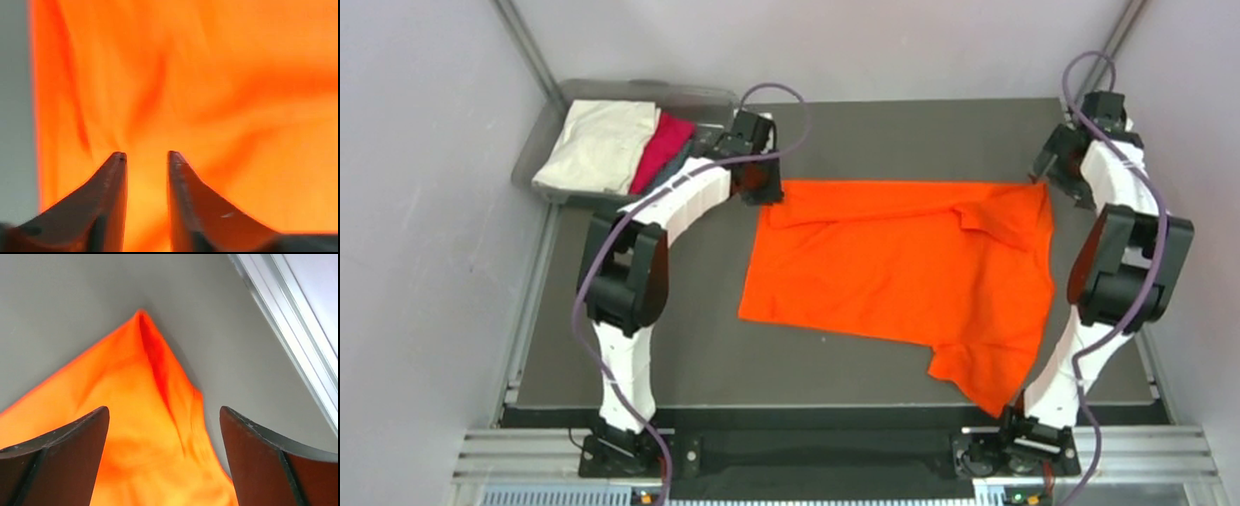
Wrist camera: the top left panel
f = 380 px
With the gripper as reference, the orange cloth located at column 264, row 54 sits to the right.
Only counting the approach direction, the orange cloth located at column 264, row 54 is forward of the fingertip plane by 9 centimeters.
